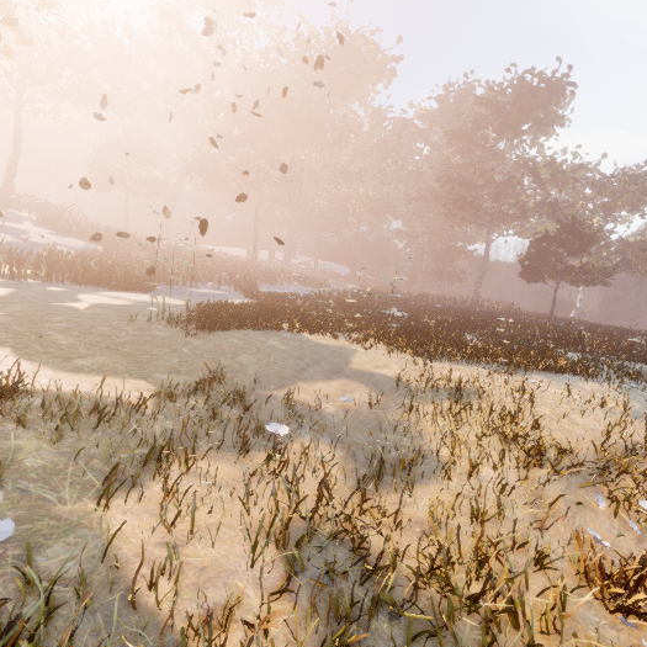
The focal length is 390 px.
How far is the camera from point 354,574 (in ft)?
11.6

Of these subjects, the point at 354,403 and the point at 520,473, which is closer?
the point at 520,473

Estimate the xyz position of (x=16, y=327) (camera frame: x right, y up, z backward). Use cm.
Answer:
(-685, -7, -863)

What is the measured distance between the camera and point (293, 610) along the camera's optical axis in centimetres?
280

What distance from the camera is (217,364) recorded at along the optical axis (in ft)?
28.3

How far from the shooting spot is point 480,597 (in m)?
3.25

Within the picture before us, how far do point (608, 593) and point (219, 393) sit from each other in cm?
587

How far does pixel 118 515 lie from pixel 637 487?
6.44 metres

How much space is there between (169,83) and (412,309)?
37.2m

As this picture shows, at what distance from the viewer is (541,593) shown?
360 cm

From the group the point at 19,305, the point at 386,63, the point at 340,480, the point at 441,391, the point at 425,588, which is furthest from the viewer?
the point at 386,63

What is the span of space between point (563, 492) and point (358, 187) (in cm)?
5794

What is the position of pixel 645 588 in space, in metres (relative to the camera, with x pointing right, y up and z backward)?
(3.24, -2.66, -4.15)

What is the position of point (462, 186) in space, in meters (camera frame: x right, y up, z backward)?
(15.08, 14.94, -42.78)

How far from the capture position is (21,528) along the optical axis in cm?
308

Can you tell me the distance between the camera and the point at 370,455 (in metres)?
5.66

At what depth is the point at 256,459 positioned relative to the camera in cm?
538

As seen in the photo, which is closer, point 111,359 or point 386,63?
point 111,359

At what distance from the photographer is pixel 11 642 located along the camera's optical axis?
81.1 inches

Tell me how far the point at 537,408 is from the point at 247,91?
5664cm

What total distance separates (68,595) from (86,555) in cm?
38

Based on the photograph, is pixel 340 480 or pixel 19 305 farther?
pixel 19 305

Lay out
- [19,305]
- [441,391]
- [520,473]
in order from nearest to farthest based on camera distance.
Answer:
[520,473] < [441,391] < [19,305]
